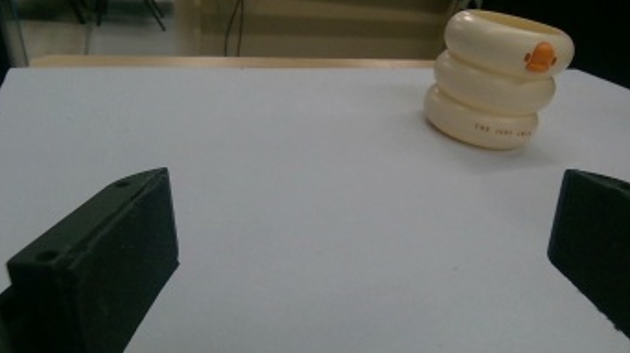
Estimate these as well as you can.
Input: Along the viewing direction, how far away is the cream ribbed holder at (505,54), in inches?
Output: Roughly 11.9 inches.
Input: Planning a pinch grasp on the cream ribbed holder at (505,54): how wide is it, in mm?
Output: Roughly 99 millimeters.
